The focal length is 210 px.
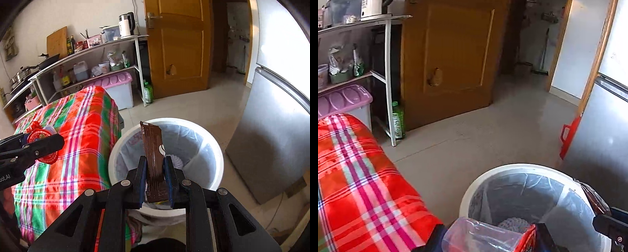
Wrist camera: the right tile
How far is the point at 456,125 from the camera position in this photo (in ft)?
4.63

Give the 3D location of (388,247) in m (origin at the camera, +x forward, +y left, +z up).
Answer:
(0.160, 0.083, -0.109)

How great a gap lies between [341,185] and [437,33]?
3.607 feet

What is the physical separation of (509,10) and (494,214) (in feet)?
4.85

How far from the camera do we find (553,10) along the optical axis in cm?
302.7

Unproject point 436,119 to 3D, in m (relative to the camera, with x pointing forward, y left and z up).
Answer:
(1.412, 0.246, 0.049)

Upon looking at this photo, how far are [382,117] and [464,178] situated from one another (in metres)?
0.64

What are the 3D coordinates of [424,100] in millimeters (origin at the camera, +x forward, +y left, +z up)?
(1277, 305, 166)

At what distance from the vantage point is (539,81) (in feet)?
9.46

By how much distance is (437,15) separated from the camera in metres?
1.07

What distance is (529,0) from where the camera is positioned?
269.3 cm

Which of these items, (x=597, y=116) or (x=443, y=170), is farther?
(x=443, y=170)

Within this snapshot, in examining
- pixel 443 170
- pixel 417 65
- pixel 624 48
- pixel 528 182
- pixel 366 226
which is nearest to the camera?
pixel 366 226

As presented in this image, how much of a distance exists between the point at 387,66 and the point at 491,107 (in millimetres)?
1016

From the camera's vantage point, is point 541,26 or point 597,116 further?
point 541,26

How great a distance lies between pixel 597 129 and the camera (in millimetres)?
609

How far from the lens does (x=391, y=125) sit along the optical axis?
109.6 cm

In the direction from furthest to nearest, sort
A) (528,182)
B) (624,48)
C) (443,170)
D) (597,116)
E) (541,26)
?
(541,26) > (443,170) > (597,116) > (624,48) > (528,182)

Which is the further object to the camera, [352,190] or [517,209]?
[517,209]

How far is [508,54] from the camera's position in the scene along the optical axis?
2765mm

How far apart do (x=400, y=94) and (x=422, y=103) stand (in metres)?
0.16

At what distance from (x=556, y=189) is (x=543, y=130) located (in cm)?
124.9

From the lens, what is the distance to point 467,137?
1.31 metres
